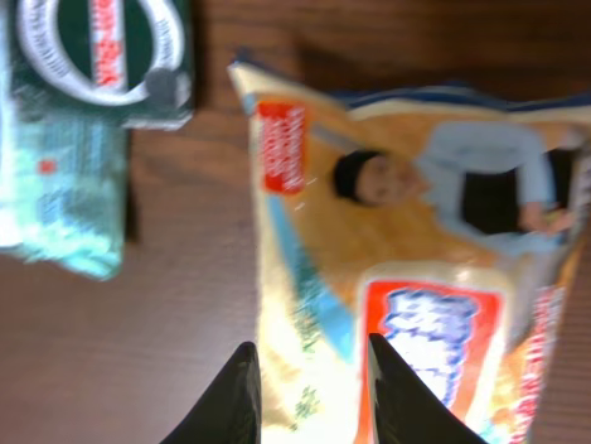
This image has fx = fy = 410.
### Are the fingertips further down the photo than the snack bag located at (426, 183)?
Yes.

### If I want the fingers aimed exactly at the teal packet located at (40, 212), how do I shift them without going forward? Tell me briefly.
Go 102 mm to the left and 10 mm up.

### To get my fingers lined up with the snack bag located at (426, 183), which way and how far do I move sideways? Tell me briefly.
42 mm to the right to line up with the snack bag located at (426, 183).

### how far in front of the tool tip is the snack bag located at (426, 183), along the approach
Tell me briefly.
60 mm ahead.

